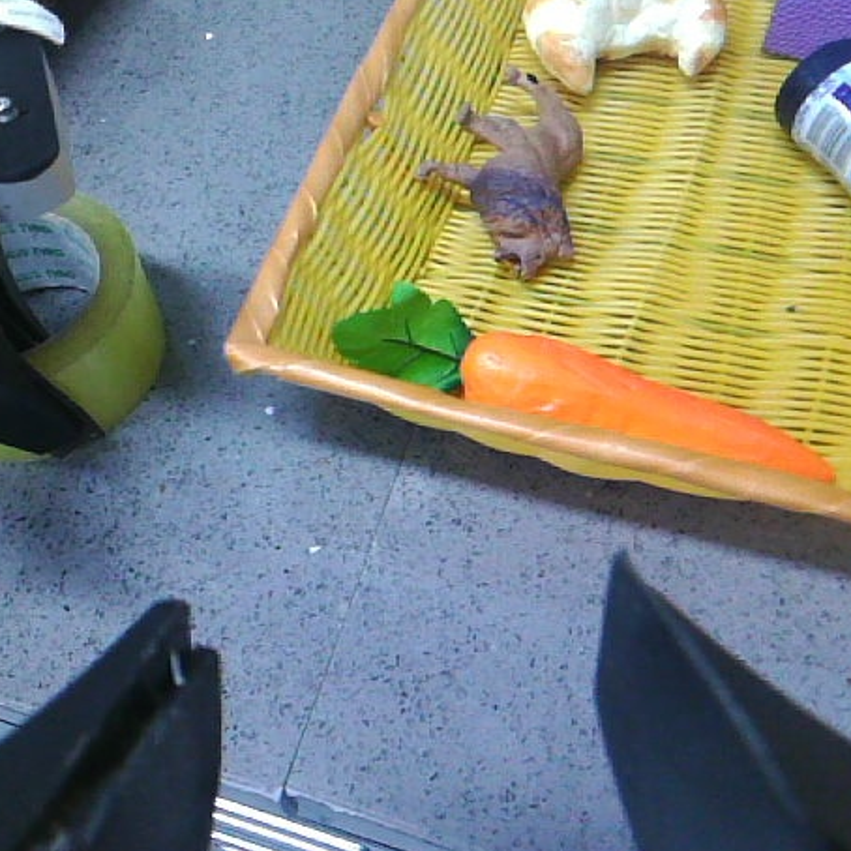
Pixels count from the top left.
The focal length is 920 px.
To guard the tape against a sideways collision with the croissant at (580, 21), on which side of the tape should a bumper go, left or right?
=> right
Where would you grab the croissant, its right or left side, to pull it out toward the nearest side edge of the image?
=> right
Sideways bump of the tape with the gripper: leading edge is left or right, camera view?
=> left
